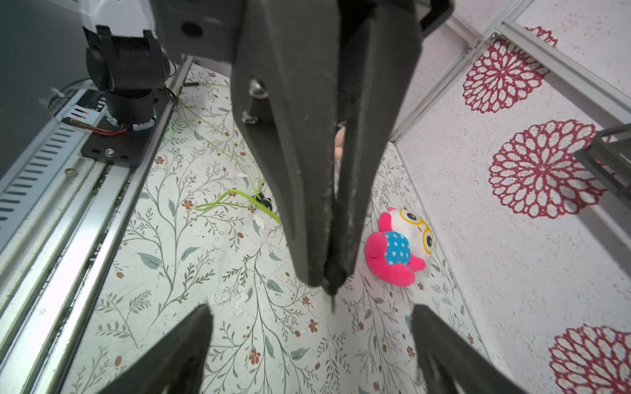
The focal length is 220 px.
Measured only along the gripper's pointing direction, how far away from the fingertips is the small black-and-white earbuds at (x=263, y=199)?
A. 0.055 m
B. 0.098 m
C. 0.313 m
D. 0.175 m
C
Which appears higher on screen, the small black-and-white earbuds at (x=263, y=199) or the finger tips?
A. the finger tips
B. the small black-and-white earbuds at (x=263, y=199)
B
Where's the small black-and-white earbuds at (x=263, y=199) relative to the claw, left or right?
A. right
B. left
B
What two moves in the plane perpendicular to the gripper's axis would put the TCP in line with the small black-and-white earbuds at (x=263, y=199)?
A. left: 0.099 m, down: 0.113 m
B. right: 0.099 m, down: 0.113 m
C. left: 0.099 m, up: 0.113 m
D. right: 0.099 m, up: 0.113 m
A
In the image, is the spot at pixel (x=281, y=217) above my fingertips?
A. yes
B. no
A
